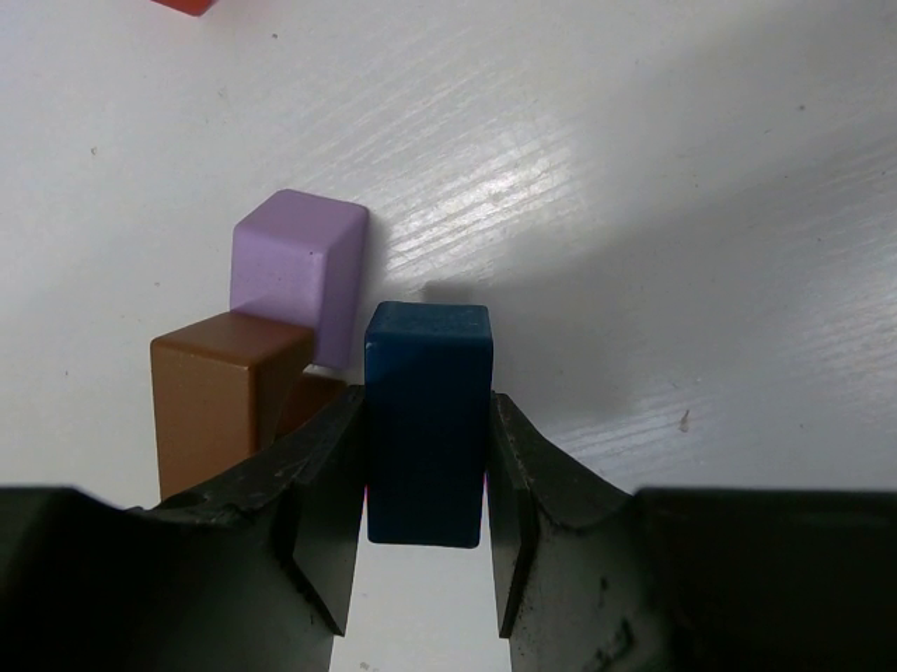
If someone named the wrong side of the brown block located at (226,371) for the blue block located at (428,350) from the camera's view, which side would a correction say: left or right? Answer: right
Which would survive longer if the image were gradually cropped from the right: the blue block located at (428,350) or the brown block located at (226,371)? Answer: the brown block
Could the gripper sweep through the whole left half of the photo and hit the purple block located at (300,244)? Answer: yes
